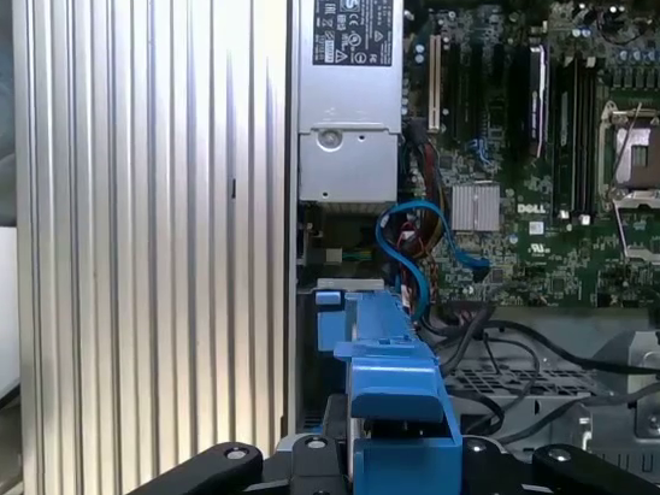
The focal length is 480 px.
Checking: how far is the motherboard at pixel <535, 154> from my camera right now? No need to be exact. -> 38 centimeters
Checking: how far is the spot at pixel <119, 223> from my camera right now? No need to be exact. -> 48 centimeters
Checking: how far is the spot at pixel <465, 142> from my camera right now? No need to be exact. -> 45 centimeters
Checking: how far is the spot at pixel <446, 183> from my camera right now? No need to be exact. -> 44 centimeters
